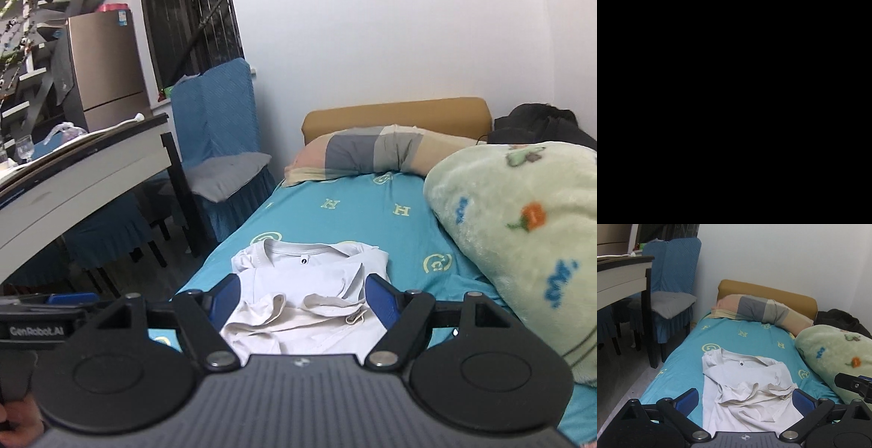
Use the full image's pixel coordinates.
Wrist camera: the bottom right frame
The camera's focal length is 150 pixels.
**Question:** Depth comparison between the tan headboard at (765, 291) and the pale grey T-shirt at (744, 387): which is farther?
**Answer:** tan headboard

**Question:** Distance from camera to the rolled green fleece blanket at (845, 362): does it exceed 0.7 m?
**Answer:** No

